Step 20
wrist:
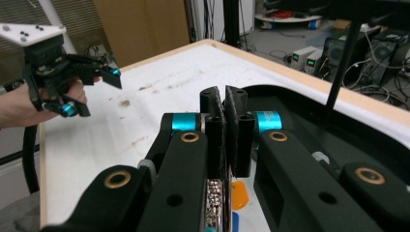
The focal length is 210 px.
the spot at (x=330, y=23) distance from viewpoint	2612 mm.
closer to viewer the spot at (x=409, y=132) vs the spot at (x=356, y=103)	The spot at (x=409, y=132).
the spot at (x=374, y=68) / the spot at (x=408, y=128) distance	1364 mm.
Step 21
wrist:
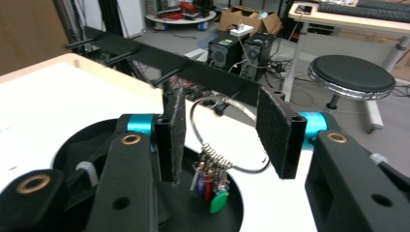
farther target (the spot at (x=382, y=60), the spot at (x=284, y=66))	The spot at (x=284, y=66).
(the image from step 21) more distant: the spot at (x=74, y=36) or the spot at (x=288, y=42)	The spot at (x=288, y=42).
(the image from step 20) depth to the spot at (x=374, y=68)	1392 mm.
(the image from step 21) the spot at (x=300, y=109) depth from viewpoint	1533 mm.
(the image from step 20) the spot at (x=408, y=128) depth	340 mm.
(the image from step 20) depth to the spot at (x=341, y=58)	276 mm.
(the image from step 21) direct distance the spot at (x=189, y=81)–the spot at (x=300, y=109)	1499 mm.
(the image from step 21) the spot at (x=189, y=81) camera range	213 mm.
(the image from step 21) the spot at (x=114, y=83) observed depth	540 mm.
